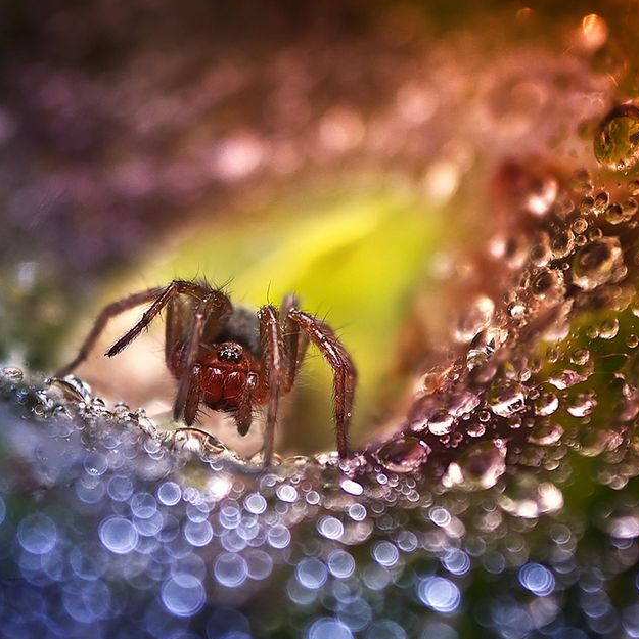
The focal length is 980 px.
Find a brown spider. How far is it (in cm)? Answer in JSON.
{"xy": [232, 353], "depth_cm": 4.2}
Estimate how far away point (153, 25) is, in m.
0.041
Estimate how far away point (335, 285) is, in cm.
4.0
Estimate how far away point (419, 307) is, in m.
0.038
